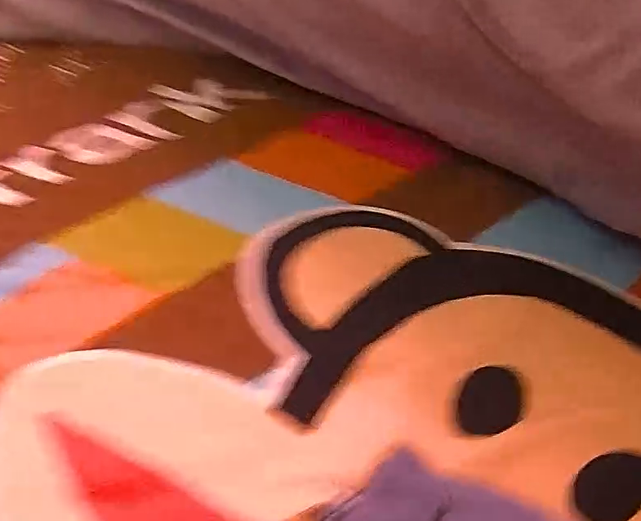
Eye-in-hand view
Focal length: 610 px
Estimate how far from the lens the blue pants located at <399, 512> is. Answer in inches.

7.6 inches

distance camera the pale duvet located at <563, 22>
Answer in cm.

27.1 centimetres

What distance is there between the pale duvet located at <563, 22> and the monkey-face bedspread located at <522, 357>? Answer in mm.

169 millimetres

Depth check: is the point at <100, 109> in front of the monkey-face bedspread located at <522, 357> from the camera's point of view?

No

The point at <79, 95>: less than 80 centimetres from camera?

Yes

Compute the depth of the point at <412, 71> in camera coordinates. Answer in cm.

37.6 centimetres

